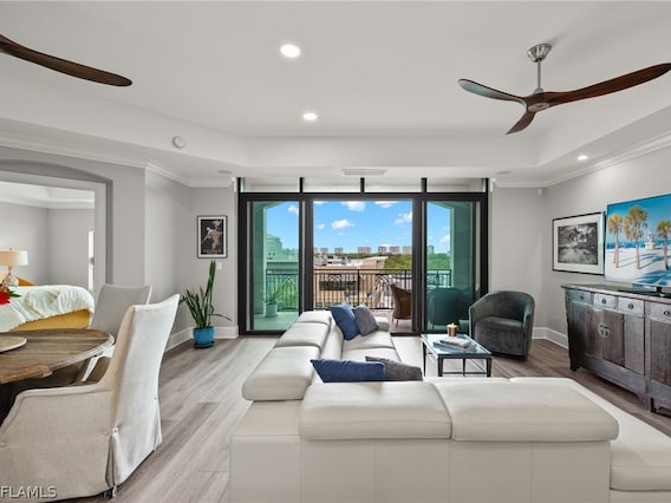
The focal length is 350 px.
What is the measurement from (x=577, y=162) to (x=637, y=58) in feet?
6.10

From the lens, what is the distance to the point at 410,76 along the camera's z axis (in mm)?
2890

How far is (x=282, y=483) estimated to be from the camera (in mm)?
1593

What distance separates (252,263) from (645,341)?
16.1 ft

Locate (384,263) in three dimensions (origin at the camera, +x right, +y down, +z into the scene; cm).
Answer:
(92, 23, 650)

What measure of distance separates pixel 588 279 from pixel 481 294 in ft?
4.82

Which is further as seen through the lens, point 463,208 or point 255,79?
point 463,208

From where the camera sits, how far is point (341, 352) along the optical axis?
11.5ft

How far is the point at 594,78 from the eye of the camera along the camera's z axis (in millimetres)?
2831

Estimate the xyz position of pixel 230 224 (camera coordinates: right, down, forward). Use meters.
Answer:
(-1.61, -0.41, 5.54)

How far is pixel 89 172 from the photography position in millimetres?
4079

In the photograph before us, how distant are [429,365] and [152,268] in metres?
3.69

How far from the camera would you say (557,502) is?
1485 mm

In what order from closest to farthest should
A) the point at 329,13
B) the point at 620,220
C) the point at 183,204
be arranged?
the point at 329,13, the point at 620,220, the point at 183,204

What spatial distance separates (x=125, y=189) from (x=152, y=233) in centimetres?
61

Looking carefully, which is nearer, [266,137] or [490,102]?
[490,102]

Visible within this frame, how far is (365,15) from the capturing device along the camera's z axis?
215 cm

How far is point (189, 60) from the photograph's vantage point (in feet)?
9.05

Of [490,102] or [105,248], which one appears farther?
[105,248]

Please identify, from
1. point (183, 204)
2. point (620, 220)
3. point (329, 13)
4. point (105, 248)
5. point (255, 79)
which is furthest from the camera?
point (183, 204)

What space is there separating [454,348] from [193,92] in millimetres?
3421

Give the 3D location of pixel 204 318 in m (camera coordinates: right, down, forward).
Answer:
(-1.88, 0.97, 5.17)

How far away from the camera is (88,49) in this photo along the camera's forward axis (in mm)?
2634
